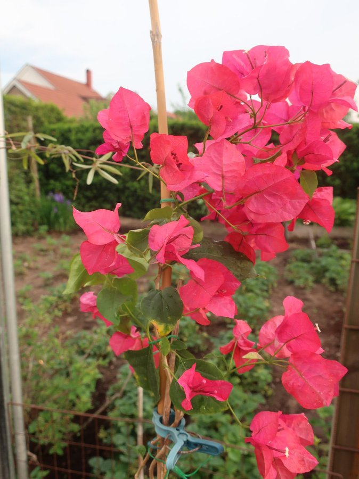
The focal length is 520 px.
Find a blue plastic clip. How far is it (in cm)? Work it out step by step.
Position in the image: (182, 439)
Endpoints: (153, 423), (217, 455)
Size in pixels = √((217 - 153)² + (455 - 423)²) = 72 px
Real size ≈ 7.2 cm
Depth = focal length · real size / size in pixels = 520 · 7.2 / 72 = 52.0 cm
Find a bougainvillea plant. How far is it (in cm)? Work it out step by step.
Position in the image: (251, 212)
Endpoints: (238, 52), (261, 473)
Size in pixels = √((261 - 238)² + (473 - 52)²) = 422 px
Real size ≈ 39.8 cm
Depth = focal length · real size / size in pixels = 520 · 39.8 / 422 = 49.0 cm
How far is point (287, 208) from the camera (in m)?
0.469
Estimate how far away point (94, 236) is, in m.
0.458
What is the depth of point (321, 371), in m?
0.490
